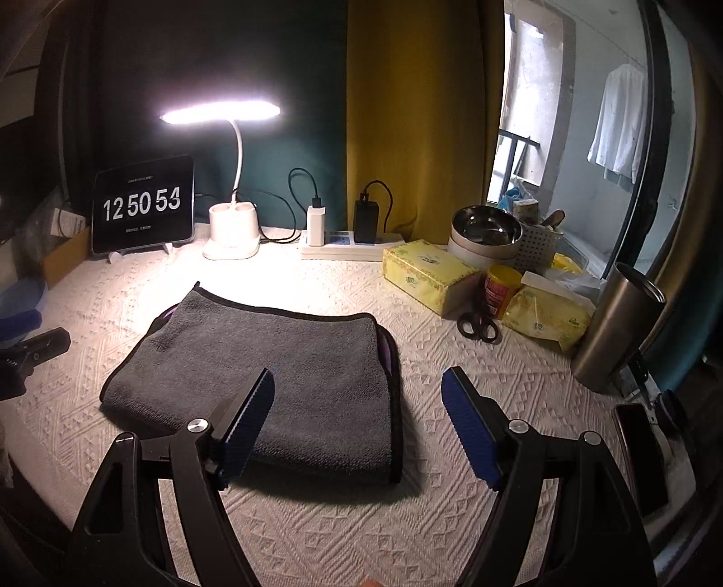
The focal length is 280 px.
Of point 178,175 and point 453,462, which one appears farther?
point 178,175

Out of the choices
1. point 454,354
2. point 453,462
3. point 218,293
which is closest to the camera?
point 453,462

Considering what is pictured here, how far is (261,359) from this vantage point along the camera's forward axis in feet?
0.885

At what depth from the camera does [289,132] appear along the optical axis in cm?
41.6

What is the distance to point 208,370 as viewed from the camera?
0.246 m

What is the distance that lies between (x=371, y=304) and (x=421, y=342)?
0.092 meters

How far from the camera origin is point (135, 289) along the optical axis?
1.127 ft

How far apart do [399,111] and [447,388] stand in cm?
44.9

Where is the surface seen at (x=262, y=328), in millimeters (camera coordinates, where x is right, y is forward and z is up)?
(-110, 309, -39)

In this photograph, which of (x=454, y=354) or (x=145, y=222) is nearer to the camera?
(x=454, y=354)

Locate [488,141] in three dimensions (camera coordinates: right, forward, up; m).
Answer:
(0.230, 0.396, 0.271)

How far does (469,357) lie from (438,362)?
0.138ft

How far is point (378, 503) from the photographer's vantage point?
0.557ft

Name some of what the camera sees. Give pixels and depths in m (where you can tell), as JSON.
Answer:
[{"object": "steel bowl", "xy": [486, 228], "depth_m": 0.424}, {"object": "power strip", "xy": [347, 241], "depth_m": 0.482}, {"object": "steel cup", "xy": [619, 325]}]

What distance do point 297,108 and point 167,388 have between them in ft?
1.487

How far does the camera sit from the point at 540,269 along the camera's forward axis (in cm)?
41.7

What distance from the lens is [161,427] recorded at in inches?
6.92

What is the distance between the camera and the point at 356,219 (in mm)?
455
